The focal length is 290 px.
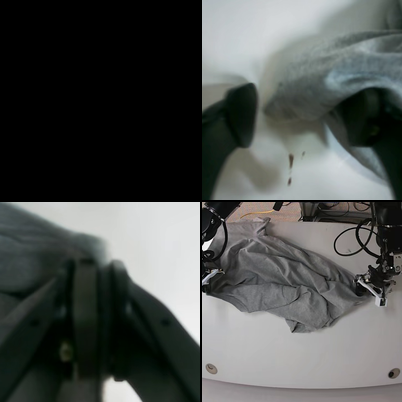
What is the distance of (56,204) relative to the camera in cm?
24.7

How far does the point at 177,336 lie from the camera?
0.079m

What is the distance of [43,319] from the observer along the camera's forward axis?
88 mm

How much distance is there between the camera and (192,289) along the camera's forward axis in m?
0.260

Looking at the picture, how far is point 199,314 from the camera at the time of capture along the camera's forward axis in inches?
10.16

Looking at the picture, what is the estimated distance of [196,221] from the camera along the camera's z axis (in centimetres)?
27.0

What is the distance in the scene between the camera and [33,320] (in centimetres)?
8.8

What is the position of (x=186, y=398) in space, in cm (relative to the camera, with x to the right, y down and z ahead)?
(1.8, 2.0, 6.1)

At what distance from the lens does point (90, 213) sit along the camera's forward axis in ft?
0.823

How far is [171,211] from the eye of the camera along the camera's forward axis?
26.7cm

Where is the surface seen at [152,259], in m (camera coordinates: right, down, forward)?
(0.047, -0.038, 0.256)
